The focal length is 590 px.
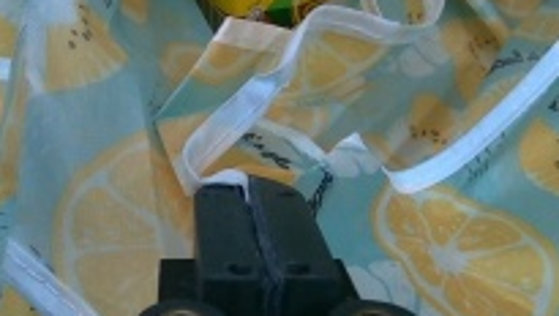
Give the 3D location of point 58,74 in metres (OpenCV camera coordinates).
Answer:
(-0.053, -0.020, 0.136)

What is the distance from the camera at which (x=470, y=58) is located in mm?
224

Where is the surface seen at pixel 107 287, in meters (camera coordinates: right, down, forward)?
(-0.042, 0.032, 0.140)

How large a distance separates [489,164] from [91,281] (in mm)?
124

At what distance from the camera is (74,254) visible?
0.455 ft

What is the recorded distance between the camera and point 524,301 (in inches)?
6.57

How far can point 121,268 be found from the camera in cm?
13.9

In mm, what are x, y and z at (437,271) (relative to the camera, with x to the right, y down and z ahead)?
(42, 31, 169)

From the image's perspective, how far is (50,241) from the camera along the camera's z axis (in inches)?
5.39

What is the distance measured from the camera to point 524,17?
0.237 m

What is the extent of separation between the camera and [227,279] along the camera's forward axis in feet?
0.255

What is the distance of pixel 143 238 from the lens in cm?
13.9

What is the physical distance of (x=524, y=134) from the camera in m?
0.197
